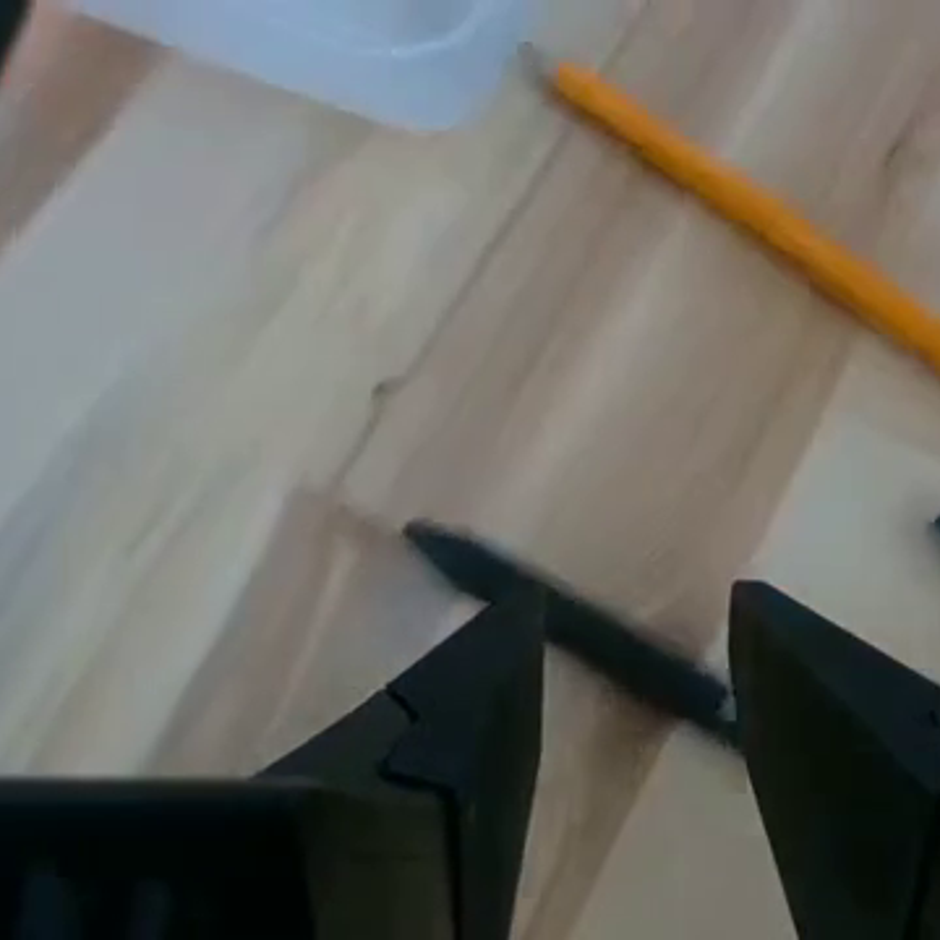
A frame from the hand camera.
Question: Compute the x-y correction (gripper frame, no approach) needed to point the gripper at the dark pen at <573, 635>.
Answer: left by 0.9 cm, down by 2.1 cm

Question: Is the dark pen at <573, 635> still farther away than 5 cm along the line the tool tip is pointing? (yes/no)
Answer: no

